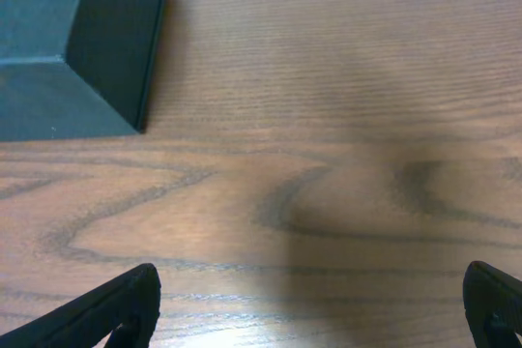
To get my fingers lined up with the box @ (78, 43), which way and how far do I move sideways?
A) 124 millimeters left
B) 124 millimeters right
A
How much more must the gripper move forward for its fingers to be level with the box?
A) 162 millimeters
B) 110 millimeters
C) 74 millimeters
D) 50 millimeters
B
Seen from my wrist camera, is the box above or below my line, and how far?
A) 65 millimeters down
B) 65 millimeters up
B
